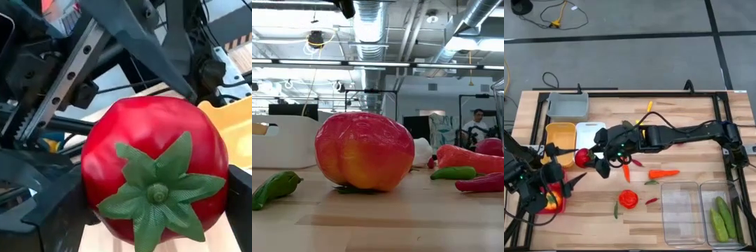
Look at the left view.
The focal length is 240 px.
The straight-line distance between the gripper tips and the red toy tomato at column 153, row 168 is 27 mm.
